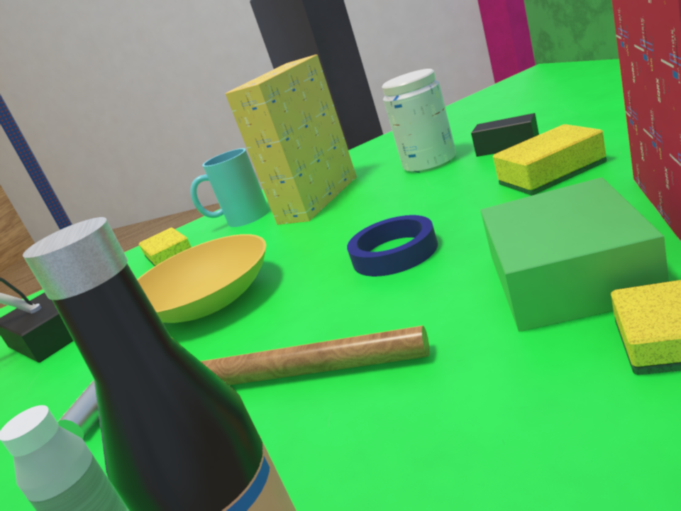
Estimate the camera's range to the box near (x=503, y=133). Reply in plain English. About 83.2 cm.
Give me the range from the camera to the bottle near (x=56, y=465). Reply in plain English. Depth: 35.3 cm.
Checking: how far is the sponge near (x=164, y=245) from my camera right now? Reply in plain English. 87.6 cm or so.
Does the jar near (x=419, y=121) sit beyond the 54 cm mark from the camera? Yes
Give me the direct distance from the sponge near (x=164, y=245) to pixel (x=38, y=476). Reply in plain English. Somewhere around 55.4 cm.
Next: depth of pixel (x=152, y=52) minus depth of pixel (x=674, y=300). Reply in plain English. It's 319.9 cm deeper.
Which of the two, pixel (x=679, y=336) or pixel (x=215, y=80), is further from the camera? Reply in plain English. Pixel (x=215, y=80) is deeper.
